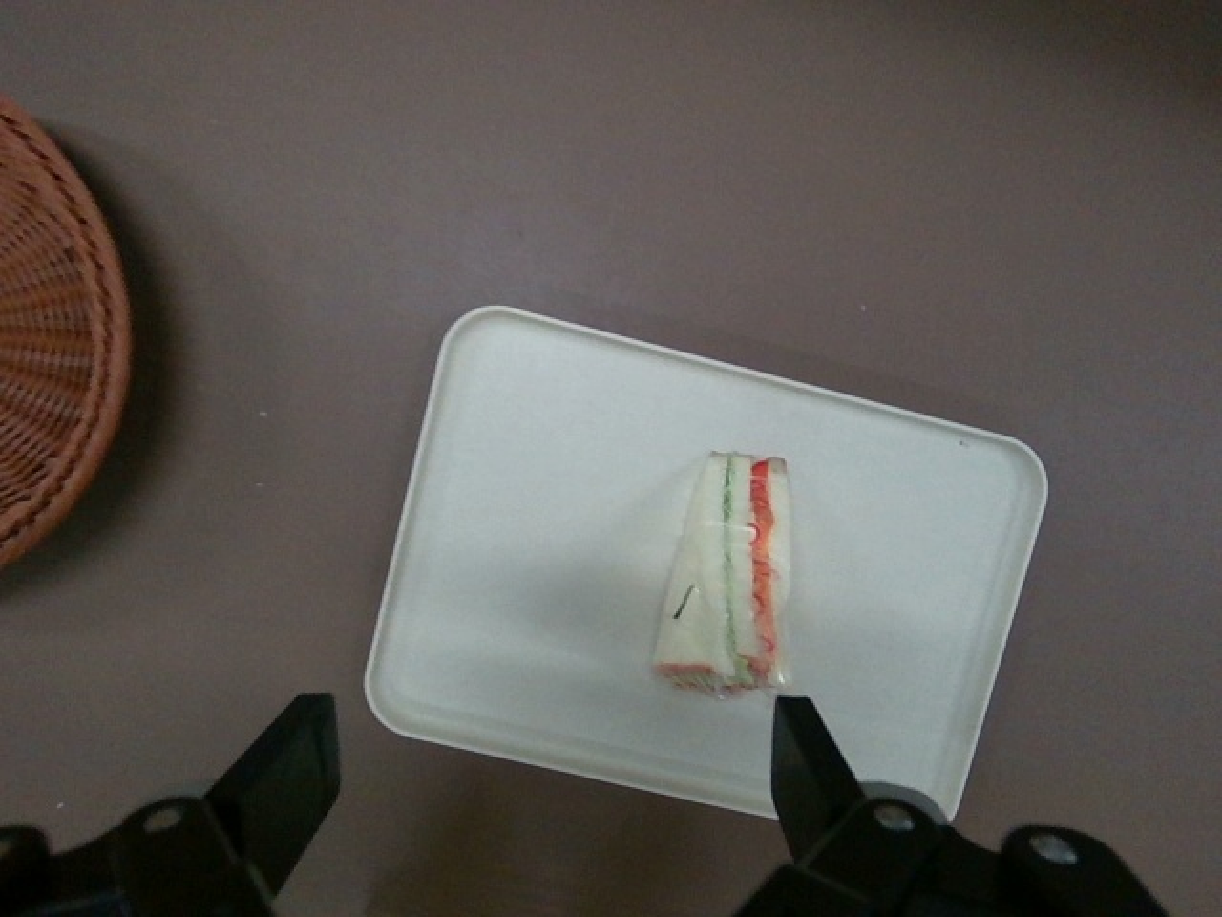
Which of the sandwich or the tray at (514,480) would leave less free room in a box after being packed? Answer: the tray
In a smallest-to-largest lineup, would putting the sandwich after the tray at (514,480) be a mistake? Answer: yes
